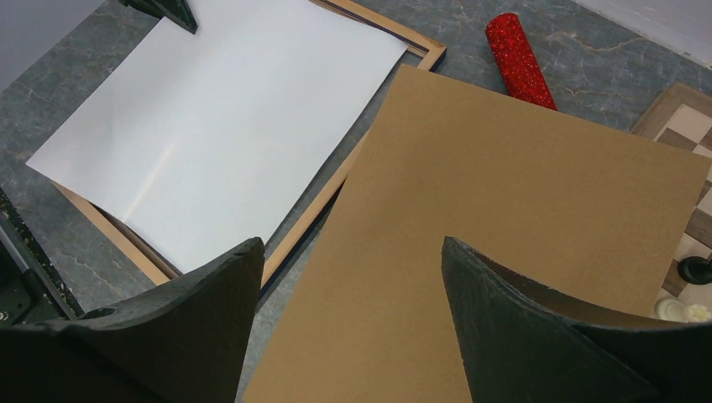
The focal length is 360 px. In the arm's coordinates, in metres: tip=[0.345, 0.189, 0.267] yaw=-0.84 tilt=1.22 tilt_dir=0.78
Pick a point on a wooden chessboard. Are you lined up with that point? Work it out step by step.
Wooden chessboard: at (676, 122)
Spot straight below the gripper: (386, 294)
Error right in the image ≈ 0.305 m
Error up in the image ≈ 0.166 m
Image right, in the arm's axes = (cos(yaw), sin(yaw)) = (cos(-0.84), sin(-0.84)) = (0.667, -0.745)
Image up, in the arm's axes = (-sin(yaw), cos(yaw)) = (0.745, 0.667)
Move = error right × image right + error up × image up = 0.305 × (0.667, -0.745) + 0.166 × (0.745, 0.667) = (0.327, -0.117) m
Goal = tip + move = (0.345, 0.189) + (0.327, -0.117) = (0.672, 0.072) m
Length of the move = √(0.327² + (-0.117)²) = 0.347 m
Lined up (within 0.02 m)? 0.347 ≥ 0.02, so no
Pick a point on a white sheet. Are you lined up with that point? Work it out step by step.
White sheet: at (194, 146)
Spot straight below the gripper: (386, 294)
Error right in the image ≈ -0.250 m
Error up in the image ≈ 0.199 m
Image right, in the arm's axes = (cos(yaw), sin(yaw)) = (cos(-0.84), sin(-0.84)) = (0.667, -0.745)
Image up, in the arm's axes = (-sin(yaw), cos(yaw)) = (0.745, 0.667)
Move = error right × image right + error up × image up = -0.250 × (0.667, -0.745) + 0.199 × (0.745, 0.667) = (-0.018, 0.319) m
Goal = tip + move = (0.345, 0.189) + (-0.018, 0.319) = (0.327, 0.508) m
Length of the move = √((-0.018)² + 0.319²) = 0.320 m
Lined up (within 0.02 m)? 0.320 ≥ 0.02, so no
